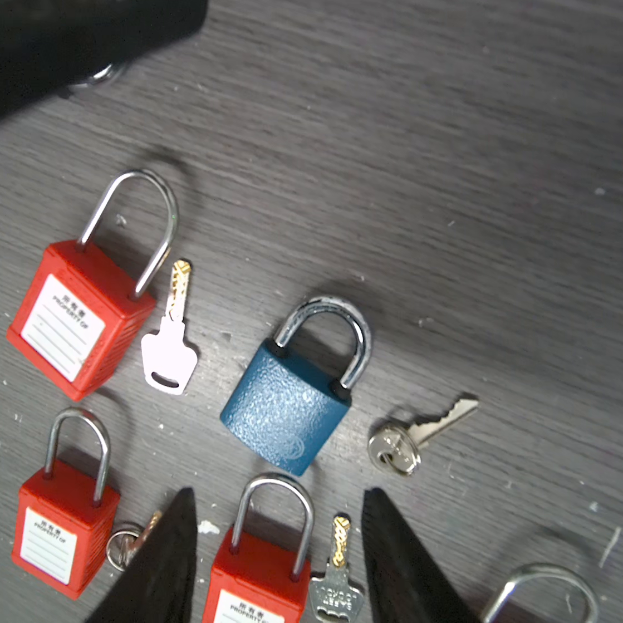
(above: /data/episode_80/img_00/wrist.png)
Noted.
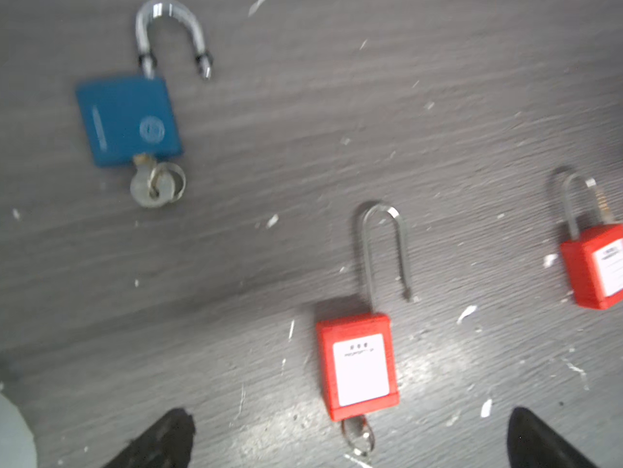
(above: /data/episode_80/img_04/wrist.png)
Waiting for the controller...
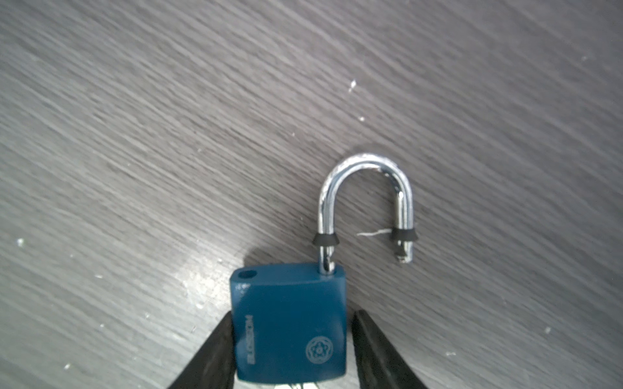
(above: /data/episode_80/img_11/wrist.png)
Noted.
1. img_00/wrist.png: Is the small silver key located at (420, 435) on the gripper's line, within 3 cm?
No
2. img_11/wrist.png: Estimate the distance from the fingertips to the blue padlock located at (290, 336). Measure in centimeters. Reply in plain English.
Distance is 1.5 cm.
